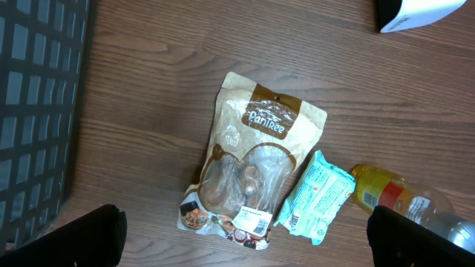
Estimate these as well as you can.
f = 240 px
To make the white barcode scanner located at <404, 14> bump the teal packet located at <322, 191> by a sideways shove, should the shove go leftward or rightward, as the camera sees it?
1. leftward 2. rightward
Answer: 1
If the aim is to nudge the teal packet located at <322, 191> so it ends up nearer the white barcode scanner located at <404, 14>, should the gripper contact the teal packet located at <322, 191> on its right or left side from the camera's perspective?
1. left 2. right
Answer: 1
